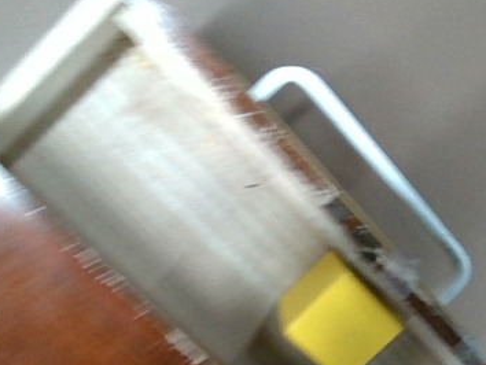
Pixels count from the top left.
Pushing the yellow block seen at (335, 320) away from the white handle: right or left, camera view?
left

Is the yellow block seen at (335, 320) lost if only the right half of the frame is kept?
no

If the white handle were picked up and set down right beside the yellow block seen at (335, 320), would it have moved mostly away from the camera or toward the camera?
toward the camera

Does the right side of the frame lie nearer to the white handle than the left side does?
yes

